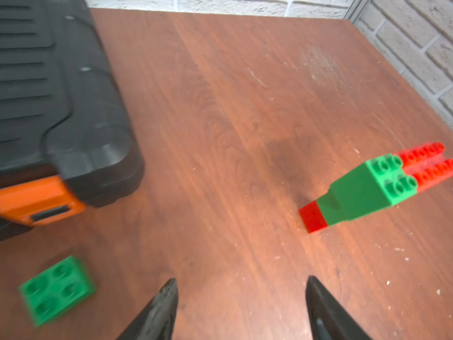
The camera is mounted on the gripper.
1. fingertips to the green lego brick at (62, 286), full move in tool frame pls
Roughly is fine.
Move 14 centimetres to the left, 5 centimetres down and 3 centimetres forward.
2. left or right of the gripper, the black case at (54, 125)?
Looks like left.
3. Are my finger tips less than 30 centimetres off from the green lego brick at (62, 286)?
Yep
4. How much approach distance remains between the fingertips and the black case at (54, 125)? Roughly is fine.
Close to 8 centimetres.
